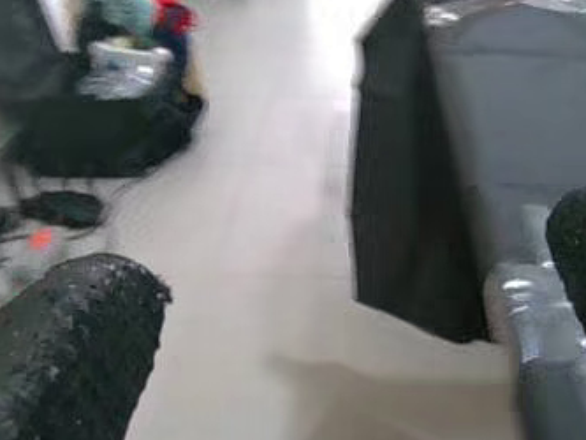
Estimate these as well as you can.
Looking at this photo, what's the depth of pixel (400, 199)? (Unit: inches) Pixel (400, 199) sits about 38.6 in away.
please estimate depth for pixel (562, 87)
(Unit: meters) Depth: 0.470 m.
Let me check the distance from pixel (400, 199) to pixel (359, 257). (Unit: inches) Straight line: 6.3 in.
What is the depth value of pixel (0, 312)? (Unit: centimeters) Its depth is about 8.3 cm.
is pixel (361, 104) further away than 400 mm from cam yes
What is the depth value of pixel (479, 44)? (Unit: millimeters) Close to 555 mm.
